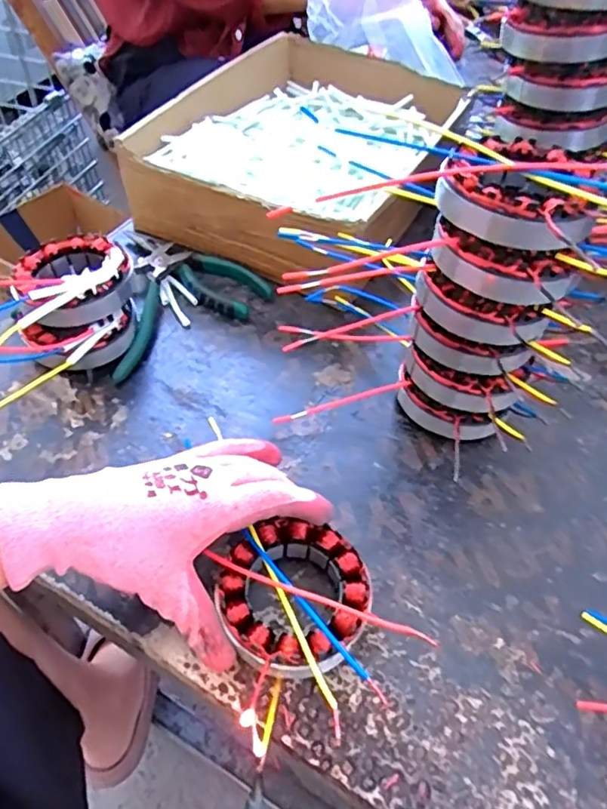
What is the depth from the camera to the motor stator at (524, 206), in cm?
33.2
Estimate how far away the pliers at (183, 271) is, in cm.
54.2
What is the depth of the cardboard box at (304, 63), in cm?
62.5
